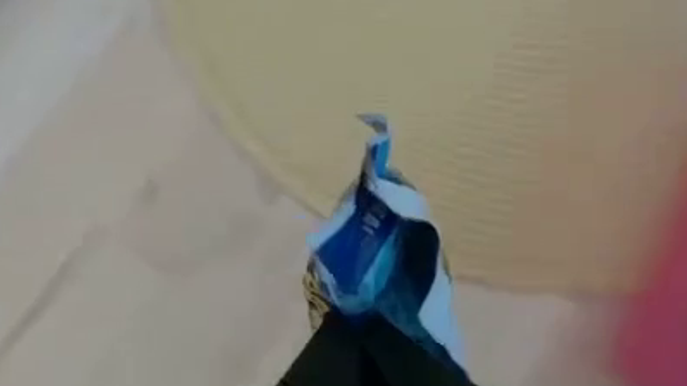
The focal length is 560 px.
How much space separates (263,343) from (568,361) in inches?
4.87

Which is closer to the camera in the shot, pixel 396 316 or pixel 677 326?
pixel 396 316

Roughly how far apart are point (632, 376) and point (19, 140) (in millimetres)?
275

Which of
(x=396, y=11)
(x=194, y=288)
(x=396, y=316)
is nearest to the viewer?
(x=396, y=316)

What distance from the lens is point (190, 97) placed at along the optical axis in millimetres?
244

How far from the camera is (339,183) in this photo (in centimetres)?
23.9

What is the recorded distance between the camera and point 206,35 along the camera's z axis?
251mm

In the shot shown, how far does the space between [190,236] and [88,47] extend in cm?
9.9

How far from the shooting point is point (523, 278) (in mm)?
235

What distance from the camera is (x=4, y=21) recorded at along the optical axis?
0.246m

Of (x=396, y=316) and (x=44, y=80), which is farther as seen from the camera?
(x=44, y=80)

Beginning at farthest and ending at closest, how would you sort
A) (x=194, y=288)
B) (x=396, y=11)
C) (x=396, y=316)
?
1. (x=396, y=11)
2. (x=194, y=288)
3. (x=396, y=316)

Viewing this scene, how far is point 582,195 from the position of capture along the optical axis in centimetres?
24.6

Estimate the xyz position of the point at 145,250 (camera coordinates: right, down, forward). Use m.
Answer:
(-0.083, 0.024, 0.226)

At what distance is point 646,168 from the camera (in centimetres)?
25.1

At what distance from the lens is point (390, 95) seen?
25.0 cm

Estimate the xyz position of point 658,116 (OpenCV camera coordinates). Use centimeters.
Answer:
(13.6, -3.3, 25.7)

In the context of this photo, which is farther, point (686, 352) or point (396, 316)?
point (686, 352)

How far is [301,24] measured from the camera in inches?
10.05

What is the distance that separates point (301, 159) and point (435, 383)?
0.173 metres

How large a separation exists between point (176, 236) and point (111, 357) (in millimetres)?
55

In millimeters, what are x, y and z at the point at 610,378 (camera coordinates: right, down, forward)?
(107, 75, 228)

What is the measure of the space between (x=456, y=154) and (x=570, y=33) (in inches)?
3.08
